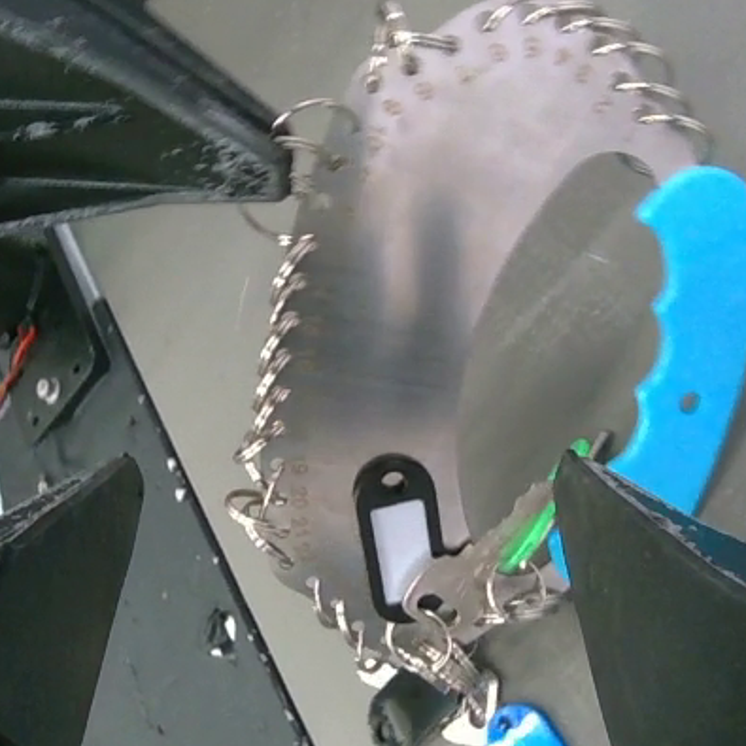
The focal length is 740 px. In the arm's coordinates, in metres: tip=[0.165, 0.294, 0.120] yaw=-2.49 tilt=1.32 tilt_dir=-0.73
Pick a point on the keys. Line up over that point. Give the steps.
Keys: at (416, 546)
Spot straight below the gripper: (482, 519)
Offset right in the picture ~ -0.015 m
Offset up in the picture ~ -0.006 m
Picture right, in the arm's axes = (cos(yaw), sin(yaw)) = (cos(-2.49), sin(-2.49)) = (-0.795, -0.606)
Picture up, in the arm's axes = (-sin(yaw), cos(yaw)) = (0.606, -0.795)
Move = offset right * picture right + offset up * picture up = -0.015 * (-0.795, -0.606) + (-0.006) * (0.606, -0.795) = (0.008, 0.014) m
New position = tip + move = (0.165, 0.294) + (0.008, 0.014) = (0.173, 0.308) m
Distance to move = sqrt(0.008**2 + 0.014**2) = 0.016 m
Lined up to begin with (within 0.02 m)? 0.016 < 0.02, so yes
